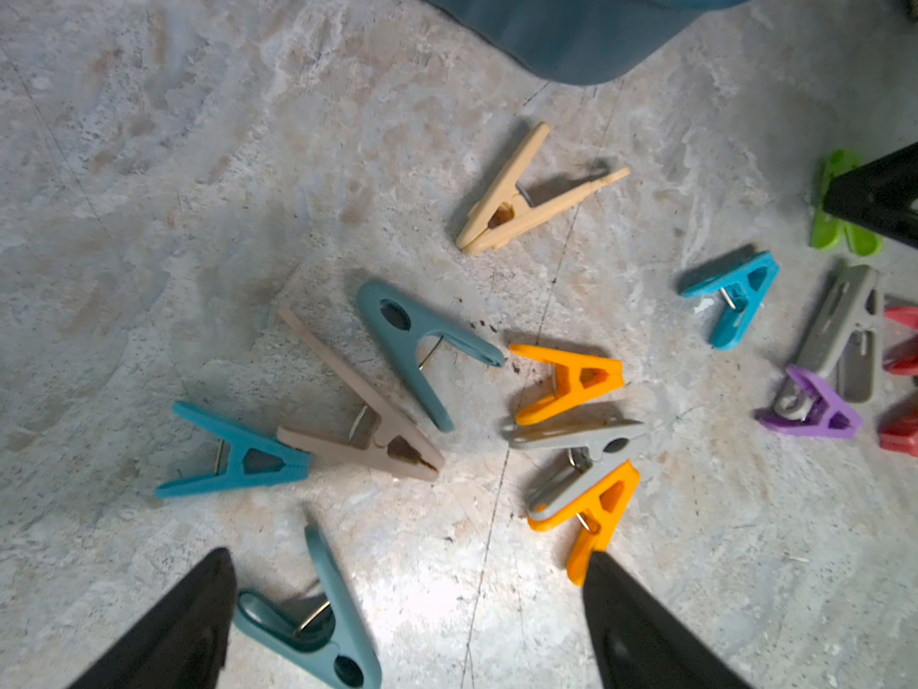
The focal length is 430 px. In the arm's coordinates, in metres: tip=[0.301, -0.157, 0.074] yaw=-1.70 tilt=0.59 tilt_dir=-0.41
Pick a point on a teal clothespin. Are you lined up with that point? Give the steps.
Teal clothespin: at (335, 618)
Spot straight below the gripper: (377, 481)
Gap right in the image ≈ -0.014 m
Gap up in the image ≈ -0.037 m
Image right, in the arm's axes = (cos(yaw), sin(yaw)) = (cos(-1.70), sin(-1.70)) = (-0.129, -0.992)
Image up, in the arm's axes = (-sin(yaw), cos(yaw)) = (0.992, -0.129)
Move = gap right × image right + gap up × image up = -0.014 × (-0.129, -0.992) + (-0.037) × (0.992, -0.129) = (-0.035, 0.019) m
Goal = tip + move = (0.301, -0.157) + (-0.035, 0.019) = (0.266, -0.138) m
Distance to move = √((-0.035)² + 0.019²) = 0.040 m
Lined up (within 0.02 m)? 0.040 ≥ 0.02, so no
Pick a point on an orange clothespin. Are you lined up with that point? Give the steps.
Orange clothespin: at (601, 513)
Spot straight below the gripper: (377, 481)
Gap right in the image ≈ 0.086 m
Gap up in the image ≈ -0.013 m
Image right, in the arm's axes = (cos(yaw), sin(yaw)) = (cos(-1.70), sin(-1.70)) = (-0.129, -0.992)
Image up, in the arm's axes = (-sin(yaw), cos(yaw)) = (0.992, -0.129)
Move = gap right × image right + gap up × image up = 0.086 × (-0.129, -0.992) + (-0.013) × (0.992, -0.129) = (-0.024, -0.084) m
Goal = tip + move = (0.301, -0.157) + (-0.024, -0.084) = (0.277, -0.241) m
Distance to move = √((-0.024)² + (-0.084)²) = 0.087 m
Lined up (within 0.02 m)? 0.087 ≥ 0.02, so no
